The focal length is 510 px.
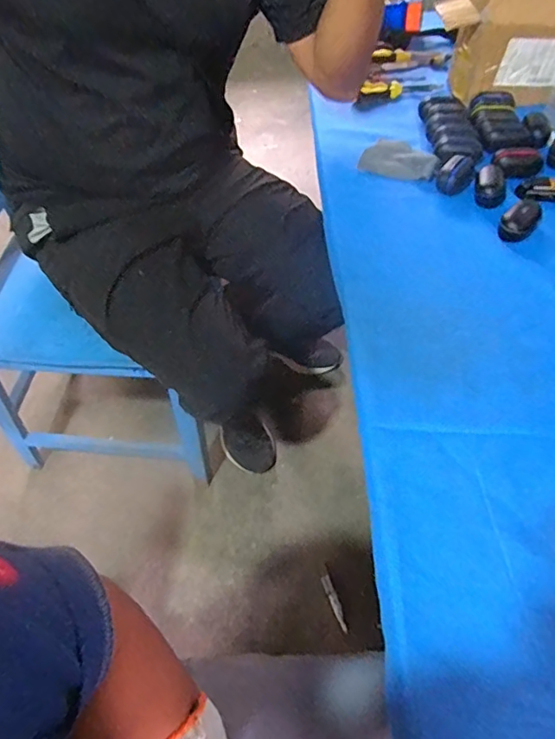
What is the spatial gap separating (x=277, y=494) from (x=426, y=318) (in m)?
0.658

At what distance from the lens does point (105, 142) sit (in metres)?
0.736

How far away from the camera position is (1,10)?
64.3 cm

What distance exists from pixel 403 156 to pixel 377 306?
0.966ft

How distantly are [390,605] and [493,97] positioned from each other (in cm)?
79.3

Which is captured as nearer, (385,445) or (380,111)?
(385,445)

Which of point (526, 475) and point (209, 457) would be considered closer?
point (526, 475)

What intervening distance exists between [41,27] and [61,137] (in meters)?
0.134

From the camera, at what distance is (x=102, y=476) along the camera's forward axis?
1.150m

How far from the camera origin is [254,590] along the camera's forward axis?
1.001 m

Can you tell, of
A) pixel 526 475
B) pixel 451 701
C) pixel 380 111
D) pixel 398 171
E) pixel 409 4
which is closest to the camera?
pixel 451 701

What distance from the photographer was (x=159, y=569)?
103.6 centimetres

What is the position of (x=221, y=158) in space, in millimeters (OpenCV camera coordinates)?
(-96, -363, 883)

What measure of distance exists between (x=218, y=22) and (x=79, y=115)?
22.8 cm

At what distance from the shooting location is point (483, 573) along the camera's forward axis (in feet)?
1.331

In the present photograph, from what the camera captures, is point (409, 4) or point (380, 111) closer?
point (380, 111)

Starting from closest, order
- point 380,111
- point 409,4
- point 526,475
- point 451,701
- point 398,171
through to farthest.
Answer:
point 451,701, point 526,475, point 398,171, point 380,111, point 409,4

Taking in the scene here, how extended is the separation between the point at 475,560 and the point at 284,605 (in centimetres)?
65.0

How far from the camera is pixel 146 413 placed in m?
1.278

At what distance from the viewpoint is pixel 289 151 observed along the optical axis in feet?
6.373

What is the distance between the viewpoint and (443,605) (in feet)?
1.295

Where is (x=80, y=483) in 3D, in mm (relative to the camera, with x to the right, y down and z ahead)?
(-436, 254, 1139)

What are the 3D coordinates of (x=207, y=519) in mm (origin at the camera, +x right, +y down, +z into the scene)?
(-151, 321, 1099)
